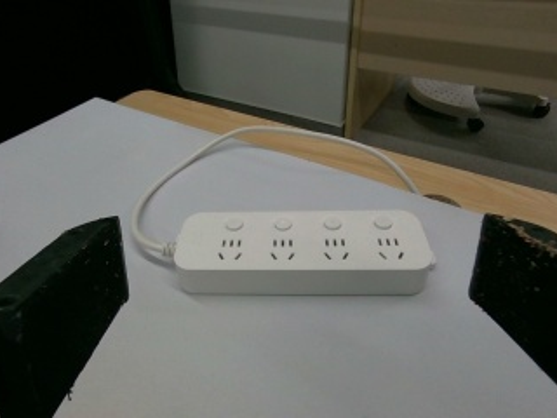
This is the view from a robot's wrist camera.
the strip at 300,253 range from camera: 295 mm
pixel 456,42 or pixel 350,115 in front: Pixel 456,42
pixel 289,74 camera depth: 1586 mm
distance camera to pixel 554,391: 241 mm
